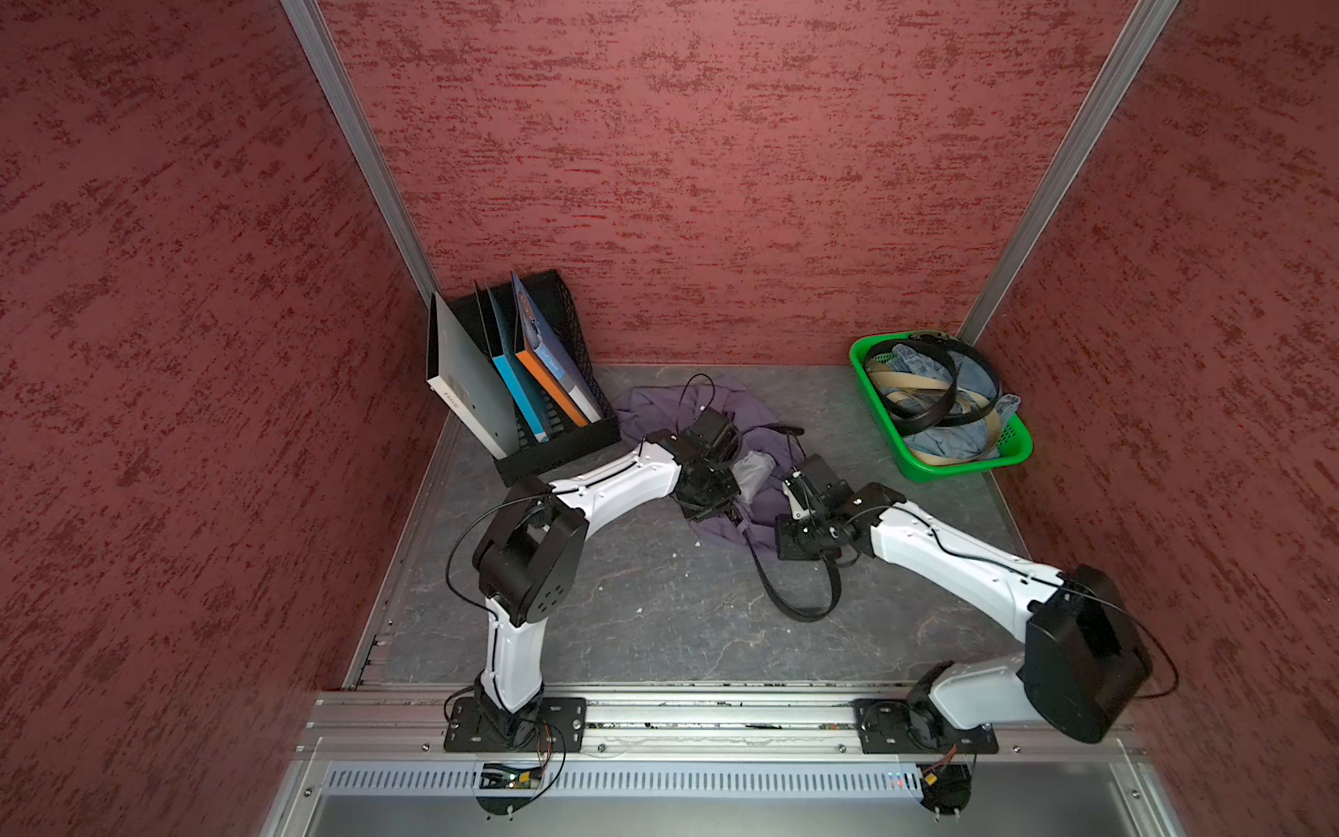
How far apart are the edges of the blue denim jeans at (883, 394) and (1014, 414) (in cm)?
24.8
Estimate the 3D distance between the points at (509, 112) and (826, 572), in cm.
93.4
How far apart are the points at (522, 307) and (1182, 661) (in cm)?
112.8
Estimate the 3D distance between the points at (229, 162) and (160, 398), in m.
0.302
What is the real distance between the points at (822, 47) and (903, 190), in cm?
29.5
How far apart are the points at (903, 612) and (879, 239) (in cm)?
69.9
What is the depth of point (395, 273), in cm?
97.2
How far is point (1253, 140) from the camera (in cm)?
60.3
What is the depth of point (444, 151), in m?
0.875
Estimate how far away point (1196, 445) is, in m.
0.670
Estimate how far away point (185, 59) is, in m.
0.562
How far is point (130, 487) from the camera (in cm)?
51.1
